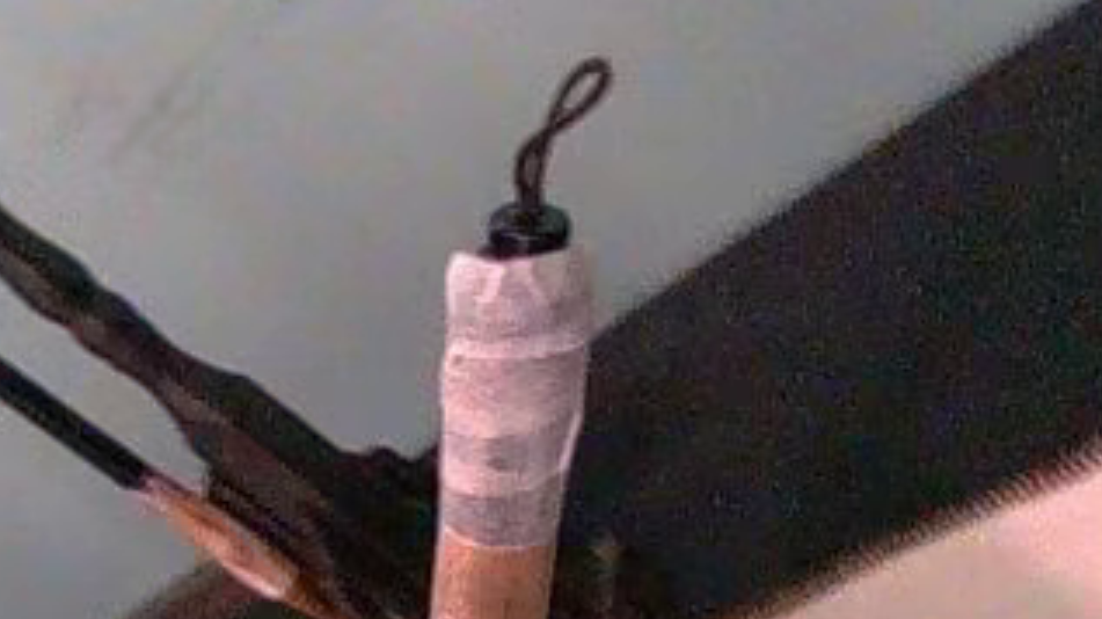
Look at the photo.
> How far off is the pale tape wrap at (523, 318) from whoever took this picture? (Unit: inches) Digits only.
4.7
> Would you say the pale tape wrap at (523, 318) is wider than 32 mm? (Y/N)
N
